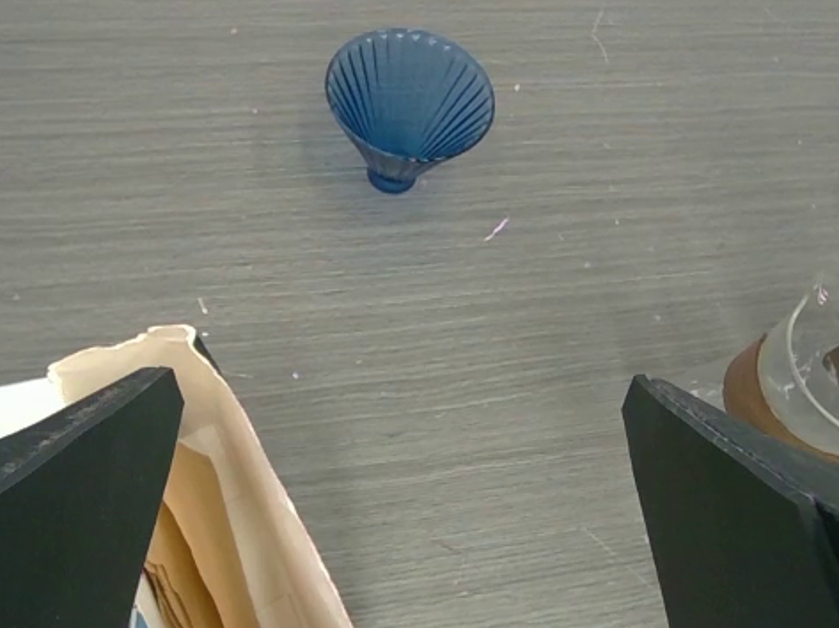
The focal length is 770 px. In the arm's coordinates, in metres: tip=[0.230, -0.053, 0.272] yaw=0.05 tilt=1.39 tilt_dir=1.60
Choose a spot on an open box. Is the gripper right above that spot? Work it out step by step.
Open box: pixel (270, 552)
Where the gripper would land: (327, 595)
Error right in the picture: about -0.026 m
Error up in the picture: about -0.005 m (measured in the arm's xy plane; from this camera angle, the point appears above the landing spot)
Picture right, in the arm's axes = (cos(yaw), sin(yaw)) = (cos(0.05), sin(0.05)) = (0.999, 0.050)
Picture up, in the arm's axes = (-sin(yaw), cos(yaw)) = (-0.050, 0.999)
Move = error right * picture right + error up * picture up = -0.026 * (0.999, 0.050) + (-0.005) * (-0.050, 0.999) = (-0.026, -0.006) m
Target = tip + move = (0.230, -0.053) + (-0.026, -0.006) = (0.204, -0.059) m
Length of the move = sqrt((-0.026)^2 + (-0.006)^2) = 0.027 m
Lined up (within 0.02 m)? 0.027 >= 0.02, so no
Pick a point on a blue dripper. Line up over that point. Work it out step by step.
Blue dripper: pixel (410, 105)
Where the gripper would land: (327, 595)
Error right in the picture: about 0.032 m
Error up in the picture: about 0.272 m
Picture right, in the arm's axes = (cos(yaw), sin(yaw)) = (cos(0.05), sin(0.05)) = (0.999, 0.050)
Picture up, in the arm's axes = (-sin(yaw), cos(yaw)) = (-0.050, 0.999)
Move = error right * picture right + error up * picture up = 0.032 * (0.999, 0.050) + 0.272 * (-0.050, 0.999) = (0.018, 0.273) m
Target = tip + move = (0.230, -0.053) + (0.018, 0.273) = (0.248, 0.220) m
Length of the move = sqrt(0.018^2 + 0.273^2) = 0.274 m
Lined up before moving (within 0.02 m)? 0.274 >= 0.02, so no
